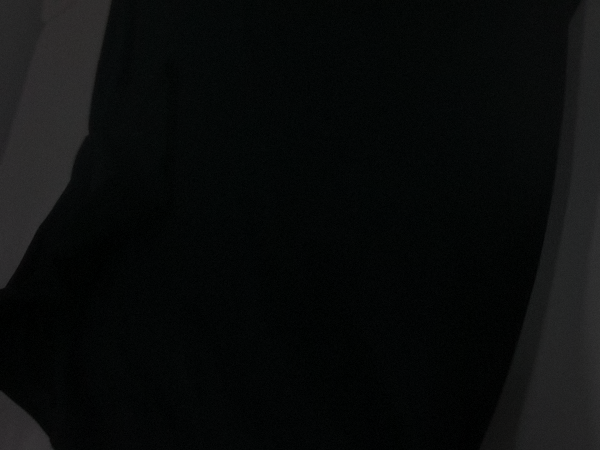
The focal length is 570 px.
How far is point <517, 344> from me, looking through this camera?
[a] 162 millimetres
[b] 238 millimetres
b
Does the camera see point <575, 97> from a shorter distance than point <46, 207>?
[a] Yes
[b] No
a
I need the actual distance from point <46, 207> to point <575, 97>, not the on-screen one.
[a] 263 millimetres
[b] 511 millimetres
b
